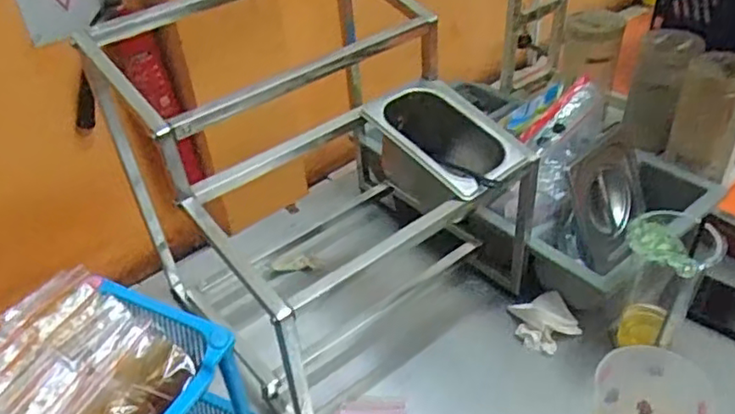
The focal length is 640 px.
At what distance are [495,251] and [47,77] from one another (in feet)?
4.597

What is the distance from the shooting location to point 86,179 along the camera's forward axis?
1919mm

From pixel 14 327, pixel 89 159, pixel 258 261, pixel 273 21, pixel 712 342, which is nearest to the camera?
pixel 14 327

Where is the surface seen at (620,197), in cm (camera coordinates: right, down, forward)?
(35.1, -1.3, 88.7)

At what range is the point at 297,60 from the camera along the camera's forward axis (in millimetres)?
1634

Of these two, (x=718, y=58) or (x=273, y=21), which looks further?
(x=273, y=21)

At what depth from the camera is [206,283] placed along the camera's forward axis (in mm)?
870

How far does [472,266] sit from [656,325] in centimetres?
24.4

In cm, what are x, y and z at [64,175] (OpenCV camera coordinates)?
(-89.9, -9.4, 189.3)

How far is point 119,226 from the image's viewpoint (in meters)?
2.007

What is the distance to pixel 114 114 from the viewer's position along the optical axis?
2.584ft

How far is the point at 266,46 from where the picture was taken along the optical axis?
1585 mm

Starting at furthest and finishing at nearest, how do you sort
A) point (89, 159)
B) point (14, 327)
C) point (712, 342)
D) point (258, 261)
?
point (89, 159) → point (258, 261) → point (712, 342) → point (14, 327)

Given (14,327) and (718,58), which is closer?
(14,327)

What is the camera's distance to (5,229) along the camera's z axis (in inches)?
75.55

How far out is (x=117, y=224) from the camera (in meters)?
2.004

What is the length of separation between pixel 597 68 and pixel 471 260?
0.435m

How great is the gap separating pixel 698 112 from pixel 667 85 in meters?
0.108

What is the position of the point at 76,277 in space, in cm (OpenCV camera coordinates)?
(-30.3, 7.4, 66.3)

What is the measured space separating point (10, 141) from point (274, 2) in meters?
0.947

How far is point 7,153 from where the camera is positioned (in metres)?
1.815

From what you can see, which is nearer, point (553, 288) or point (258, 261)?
point (553, 288)

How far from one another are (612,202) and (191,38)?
3.615 ft
